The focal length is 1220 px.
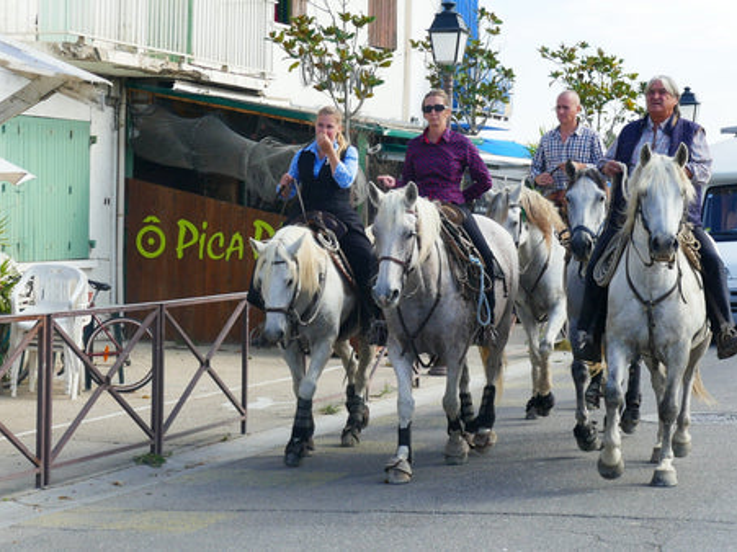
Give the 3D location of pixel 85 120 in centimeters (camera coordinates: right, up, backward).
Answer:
(-393, 217, -1700)

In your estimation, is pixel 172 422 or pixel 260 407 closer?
pixel 172 422

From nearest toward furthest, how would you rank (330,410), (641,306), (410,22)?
(641,306) < (330,410) < (410,22)

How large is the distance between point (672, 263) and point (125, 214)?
11.5 meters

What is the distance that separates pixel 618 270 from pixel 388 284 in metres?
1.53

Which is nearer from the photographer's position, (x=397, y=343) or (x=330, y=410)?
(x=397, y=343)

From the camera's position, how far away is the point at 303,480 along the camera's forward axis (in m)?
8.30

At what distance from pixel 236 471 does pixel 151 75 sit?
9575mm

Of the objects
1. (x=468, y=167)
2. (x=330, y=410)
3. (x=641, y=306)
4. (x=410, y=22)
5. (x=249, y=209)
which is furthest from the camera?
(x=410, y=22)

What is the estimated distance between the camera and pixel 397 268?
7830 millimetres

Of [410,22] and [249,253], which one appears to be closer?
[249,253]

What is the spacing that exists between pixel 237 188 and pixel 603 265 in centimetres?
1118

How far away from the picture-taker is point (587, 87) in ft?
77.0

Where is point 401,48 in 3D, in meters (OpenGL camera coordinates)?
(0.68, 4.71, -25.13)

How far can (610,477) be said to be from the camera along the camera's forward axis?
7712mm

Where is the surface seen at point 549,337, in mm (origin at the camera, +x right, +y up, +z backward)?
(1578, -533, -10552)

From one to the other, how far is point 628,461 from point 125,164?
433 inches

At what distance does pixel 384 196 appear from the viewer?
8054 millimetres

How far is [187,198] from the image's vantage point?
1741cm

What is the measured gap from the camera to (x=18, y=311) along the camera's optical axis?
1256 cm

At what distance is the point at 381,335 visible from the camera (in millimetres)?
8578

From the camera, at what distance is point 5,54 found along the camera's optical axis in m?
11.3

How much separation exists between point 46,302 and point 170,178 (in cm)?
573
